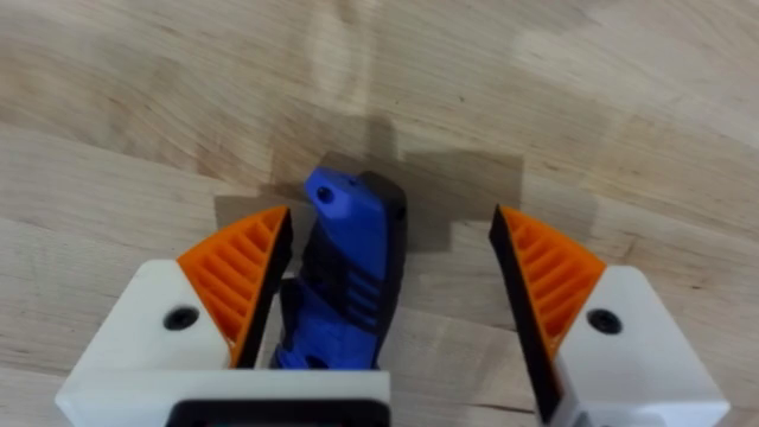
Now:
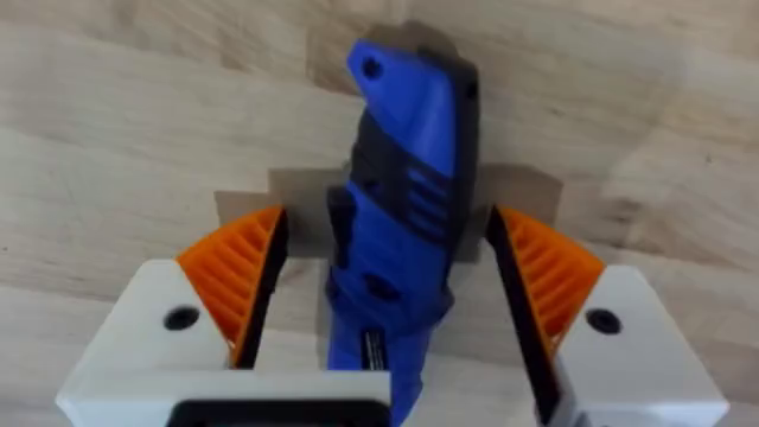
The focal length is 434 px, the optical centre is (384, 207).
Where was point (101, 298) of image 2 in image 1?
[43, 370]
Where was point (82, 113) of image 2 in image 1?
[61, 202]
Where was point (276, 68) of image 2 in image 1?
[245, 178]
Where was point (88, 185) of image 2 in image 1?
[53, 264]
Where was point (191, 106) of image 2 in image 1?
[165, 202]
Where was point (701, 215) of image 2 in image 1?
hidden
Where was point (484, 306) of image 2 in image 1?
[408, 379]
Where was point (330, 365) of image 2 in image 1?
out of view
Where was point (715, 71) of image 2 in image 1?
[579, 203]
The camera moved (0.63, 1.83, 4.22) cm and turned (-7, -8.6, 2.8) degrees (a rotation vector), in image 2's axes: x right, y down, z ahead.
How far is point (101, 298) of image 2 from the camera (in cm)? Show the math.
Match in image 1: (43, 370)
Lens distortion: small
Corrected for the turn = (43, 370) rotated by (7, 8.6, -2.8) degrees = (153, 312)
Shift in x = 153 − 101 = 52 px
Pixels from centre = 153 − 384 = -231 px
Depth = (focal length × move right − pixels from centre × move ahead) ÷ shift = (434 × 0.63 − (-231) × 4.22) ÷ 52 = (273.42 − (-974.82)) ÷ 52 = 1248.24 ÷ 52 = 24.0 cm
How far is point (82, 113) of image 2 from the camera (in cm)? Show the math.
Match in image 1: (61, 202)
Lens distortion: small
Corrected for the turn = (61, 202) rotated by (7, 8.6, -2.8) degrees = (150, 164)
Shift in x = 150 − 82 = 68 px
Pixels from centre = 150 − 384 = -234 px
Depth = (focal length × move right − pixels from centre × move ahead) ÷ shift = (434 × 0.63 − (-234) × 4.22) ÷ 68 = (273.42 − (-987.48)) ÷ 68 = 1260.9 ÷ 68 = 18.5 cm
